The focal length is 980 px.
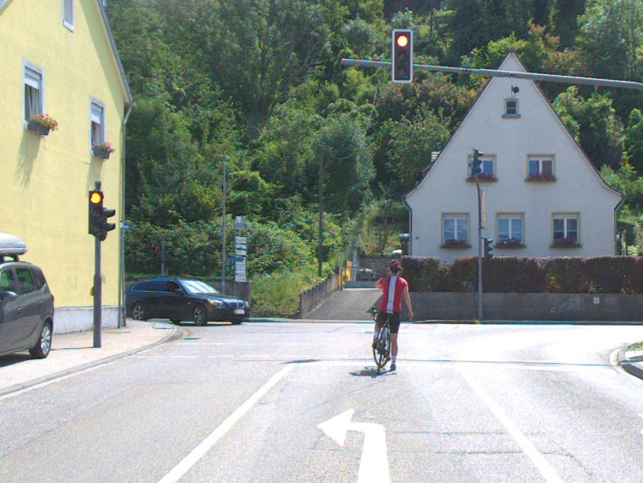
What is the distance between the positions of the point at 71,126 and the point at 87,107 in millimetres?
1204

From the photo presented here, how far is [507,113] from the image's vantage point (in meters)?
45.7

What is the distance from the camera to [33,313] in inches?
667

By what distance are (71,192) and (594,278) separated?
2305cm

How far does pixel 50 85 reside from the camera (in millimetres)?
23593

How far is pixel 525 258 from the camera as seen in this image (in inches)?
1571

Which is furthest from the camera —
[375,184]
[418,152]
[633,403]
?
[375,184]

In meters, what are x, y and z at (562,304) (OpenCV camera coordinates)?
(9.90, 2.45, 39.50)

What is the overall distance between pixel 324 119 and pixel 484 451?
240 ft

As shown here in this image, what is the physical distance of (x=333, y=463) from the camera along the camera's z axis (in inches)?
298

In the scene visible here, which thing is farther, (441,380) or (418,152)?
(418,152)

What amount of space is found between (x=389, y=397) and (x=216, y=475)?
4837mm

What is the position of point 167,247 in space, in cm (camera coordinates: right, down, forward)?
(-687, 27, 4482)

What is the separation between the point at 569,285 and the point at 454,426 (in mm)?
31332

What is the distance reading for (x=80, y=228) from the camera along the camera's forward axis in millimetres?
25247

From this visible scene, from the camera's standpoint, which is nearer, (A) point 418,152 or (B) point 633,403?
(B) point 633,403

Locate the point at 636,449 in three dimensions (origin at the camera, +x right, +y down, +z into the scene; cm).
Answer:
(274, 173, 832)

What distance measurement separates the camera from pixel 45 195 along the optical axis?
23.1 metres

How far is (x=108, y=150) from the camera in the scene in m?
26.5

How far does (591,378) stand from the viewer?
14223 mm

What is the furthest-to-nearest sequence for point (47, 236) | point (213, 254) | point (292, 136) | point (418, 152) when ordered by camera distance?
point (418, 152), point (292, 136), point (213, 254), point (47, 236)

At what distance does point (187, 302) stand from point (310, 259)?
24591 millimetres

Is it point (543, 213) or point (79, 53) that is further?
point (543, 213)
